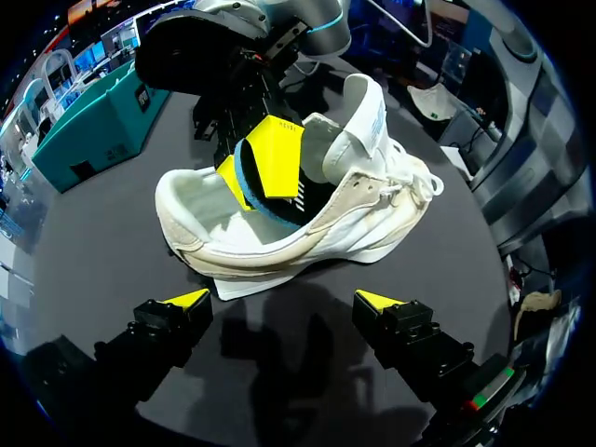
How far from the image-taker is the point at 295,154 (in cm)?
9.5

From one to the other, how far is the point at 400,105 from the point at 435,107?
1.722m

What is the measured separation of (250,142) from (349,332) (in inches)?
7.16

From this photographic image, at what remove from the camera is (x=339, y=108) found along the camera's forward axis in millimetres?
341

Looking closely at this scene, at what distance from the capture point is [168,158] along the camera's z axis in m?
0.257

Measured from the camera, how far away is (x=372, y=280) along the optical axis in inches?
7.40

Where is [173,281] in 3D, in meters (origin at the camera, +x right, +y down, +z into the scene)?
(-0.124, 0.063, 0.175)

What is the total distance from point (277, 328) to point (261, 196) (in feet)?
0.411

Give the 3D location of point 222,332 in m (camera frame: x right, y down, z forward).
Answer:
(-0.065, 0.105, 0.157)

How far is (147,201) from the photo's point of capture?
0.718 ft

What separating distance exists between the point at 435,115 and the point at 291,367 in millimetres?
2198

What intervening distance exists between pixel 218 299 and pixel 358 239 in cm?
13.9

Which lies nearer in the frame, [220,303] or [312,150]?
[312,150]

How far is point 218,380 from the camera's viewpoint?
13.3 centimetres

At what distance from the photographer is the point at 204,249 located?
0.101m

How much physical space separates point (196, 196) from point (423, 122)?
6.962 feet

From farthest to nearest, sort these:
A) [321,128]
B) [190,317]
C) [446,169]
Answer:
[446,169] > [321,128] > [190,317]

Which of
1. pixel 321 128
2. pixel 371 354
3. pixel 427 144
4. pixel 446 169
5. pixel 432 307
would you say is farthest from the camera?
pixel 427 144

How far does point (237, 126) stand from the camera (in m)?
0.115

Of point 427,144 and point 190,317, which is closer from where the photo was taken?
point 190,317

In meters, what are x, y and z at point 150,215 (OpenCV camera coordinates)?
(-0.183, -0.008, 0.209)

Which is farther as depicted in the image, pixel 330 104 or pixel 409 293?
pixel 330 104

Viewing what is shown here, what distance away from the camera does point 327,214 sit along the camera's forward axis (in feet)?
0.355
